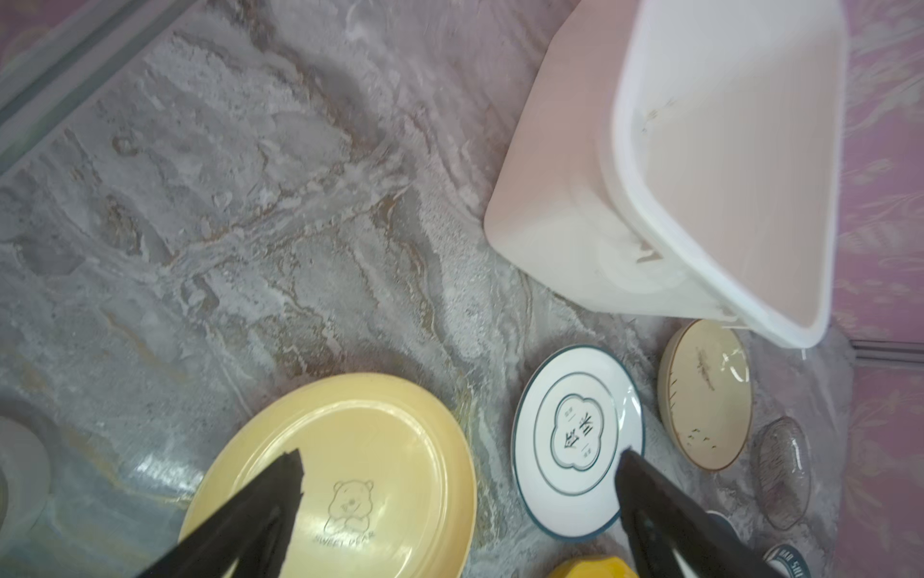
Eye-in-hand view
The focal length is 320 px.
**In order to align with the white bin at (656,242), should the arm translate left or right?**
right

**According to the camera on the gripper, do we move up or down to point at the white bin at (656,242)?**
up

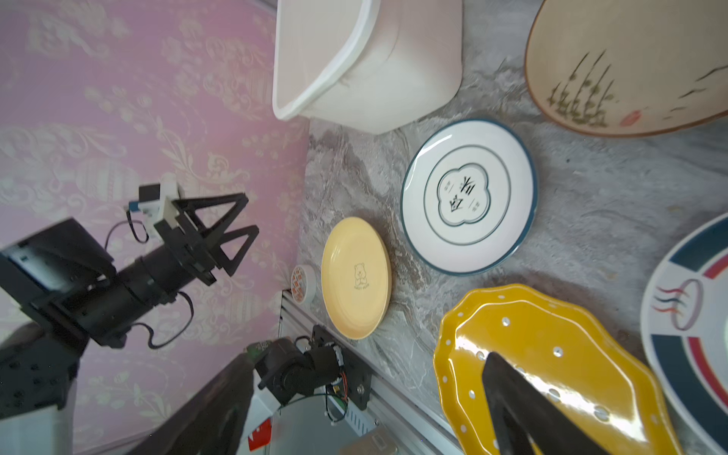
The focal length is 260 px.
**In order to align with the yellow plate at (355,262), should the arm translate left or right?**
left

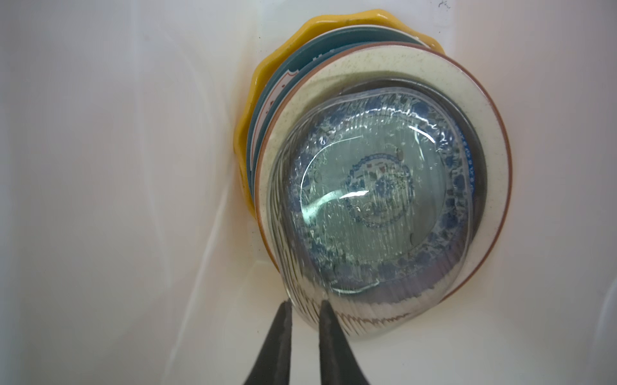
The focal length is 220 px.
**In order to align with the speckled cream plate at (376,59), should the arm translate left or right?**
right

